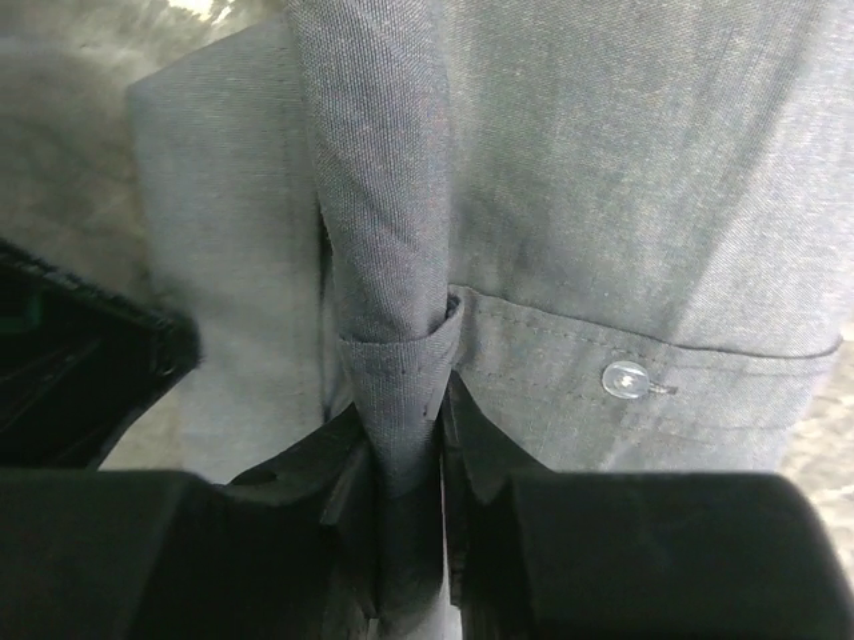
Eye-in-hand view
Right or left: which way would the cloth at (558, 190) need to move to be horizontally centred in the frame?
Left.
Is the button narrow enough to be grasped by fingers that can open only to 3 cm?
Yep.
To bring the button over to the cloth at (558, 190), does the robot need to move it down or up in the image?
Up.
